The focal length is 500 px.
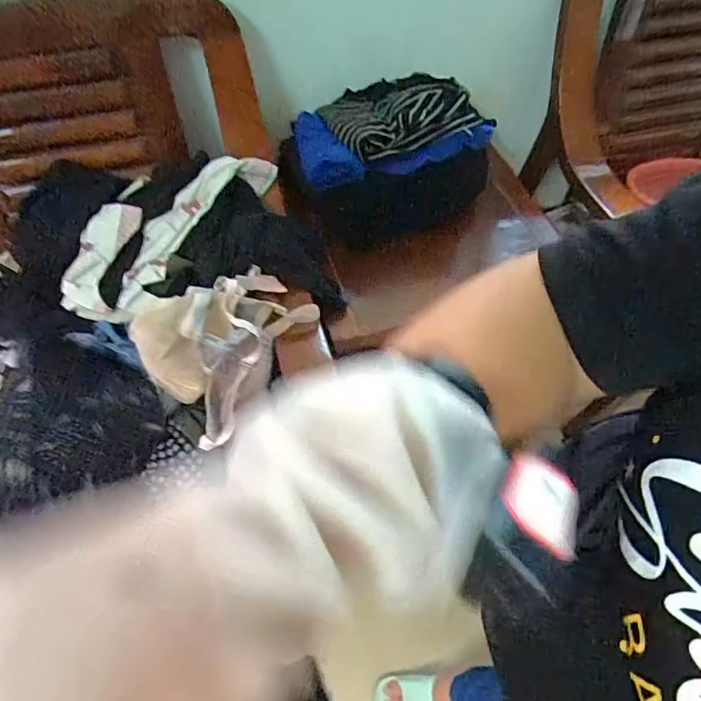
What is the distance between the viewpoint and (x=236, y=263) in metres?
0.860

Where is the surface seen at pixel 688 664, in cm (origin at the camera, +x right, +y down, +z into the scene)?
(12.8, 11.9, 18.9)

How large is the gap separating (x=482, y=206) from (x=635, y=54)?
52.8 cm

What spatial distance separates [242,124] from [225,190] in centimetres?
14.9

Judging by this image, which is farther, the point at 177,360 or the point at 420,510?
the point at 177,360

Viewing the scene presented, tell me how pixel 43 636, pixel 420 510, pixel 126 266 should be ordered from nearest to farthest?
pixel 43 636
pixel 420 510
pixel 126 266

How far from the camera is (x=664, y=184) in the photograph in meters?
1.082

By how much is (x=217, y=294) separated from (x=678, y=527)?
629mm

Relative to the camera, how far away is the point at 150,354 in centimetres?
67.2

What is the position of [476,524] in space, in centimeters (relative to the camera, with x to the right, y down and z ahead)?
(4.0, 5.6, 15.9)

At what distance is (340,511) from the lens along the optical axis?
0.142 m

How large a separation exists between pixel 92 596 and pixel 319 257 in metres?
0.824

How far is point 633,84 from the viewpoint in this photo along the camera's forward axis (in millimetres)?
1158

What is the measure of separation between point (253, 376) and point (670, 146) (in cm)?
111.9

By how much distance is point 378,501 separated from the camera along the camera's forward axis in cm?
15.0

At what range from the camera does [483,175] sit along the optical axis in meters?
0.926

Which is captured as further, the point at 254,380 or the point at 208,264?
the point at 208,264

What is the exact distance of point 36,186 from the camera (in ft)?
2.635

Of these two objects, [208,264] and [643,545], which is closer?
[643,545]

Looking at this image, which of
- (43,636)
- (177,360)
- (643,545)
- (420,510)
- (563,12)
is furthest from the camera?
(563,12)

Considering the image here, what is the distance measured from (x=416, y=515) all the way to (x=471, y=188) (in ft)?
2.927

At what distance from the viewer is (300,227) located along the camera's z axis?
893 millimetres

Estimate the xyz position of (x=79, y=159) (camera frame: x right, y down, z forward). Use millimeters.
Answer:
(-428, -302, 786)
